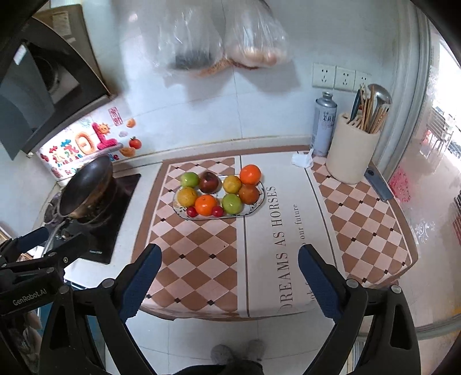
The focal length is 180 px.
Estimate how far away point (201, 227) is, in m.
0.495
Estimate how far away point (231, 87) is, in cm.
50.7
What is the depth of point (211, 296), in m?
0.367
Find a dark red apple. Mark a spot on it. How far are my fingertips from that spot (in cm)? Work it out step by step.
Where the fingertips would meet: pixel (230, 244), depth ≈ 12.9 cm
Dark red apple: pixel (209, 184), depth ≈ 51.6 cm
Forward = object depth - fingertip depth = 51.6 - 12.9 = 38.7 cm
Right of the fingertips ≈ -6.0 cm
Down from the fingertips ≈ -7.1 cm
Straight-line distance = sqrt(forward^2 + right^2 + down^2) = sqrt(38.7^2 + (-6.0)^2 + (-7.1)^2) = 39.8 cm
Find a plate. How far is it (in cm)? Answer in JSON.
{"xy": [248, 208], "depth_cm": 49.9}
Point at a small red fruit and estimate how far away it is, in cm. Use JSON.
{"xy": [191, 211], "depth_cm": 49.3}
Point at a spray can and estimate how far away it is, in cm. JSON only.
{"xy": [325, 107], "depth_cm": 46.6}
